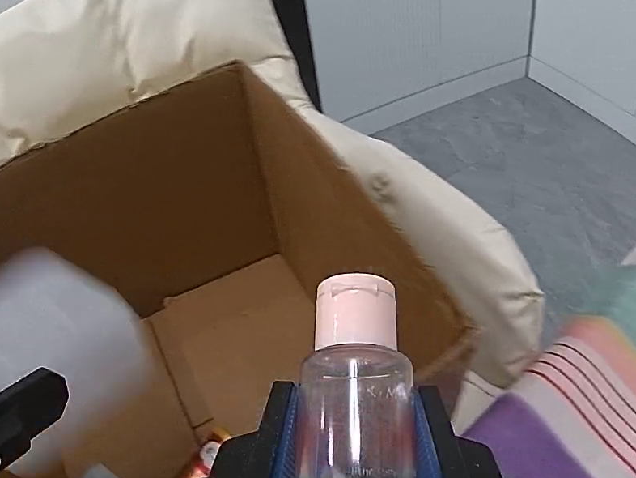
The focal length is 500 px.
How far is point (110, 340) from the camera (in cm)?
14.4
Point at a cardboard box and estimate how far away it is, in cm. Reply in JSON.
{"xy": [200, 200], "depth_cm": 41.0}
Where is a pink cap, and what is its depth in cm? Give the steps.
Location: (353, 303)
Edges: (315, 311), (394, 310)
Size in the image = sqrt((394 - 315)^2 + (311 - 310)^2) = 79 px
Real size ≈ 1.9 cm
Depth = focal length * real size / size in the image = 500 * 1.9 / 79 = 12.0 cm
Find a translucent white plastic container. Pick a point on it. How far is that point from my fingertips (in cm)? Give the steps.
Where the fingertips would meet: pixel (352, 407), depth ≈ 12.9 cm
Translucent white plastic container: pixel (357, 387), depth ≈ 10.9 cm
Forward = object depth - fingertip depth = 10.9 - 12.9 = -2.0 cm
Right of the fingertips ≈ 0.1 cm
Down from the fingertips ≈ -1.0 cm
Distance = sqrt(forward^2 + right^2 + down^2) = sqrt((-2.0)^2 + 0.1^2 + (-1.0)^2) = 2.2 cm
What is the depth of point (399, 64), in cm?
122.7
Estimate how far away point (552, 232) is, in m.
1.060
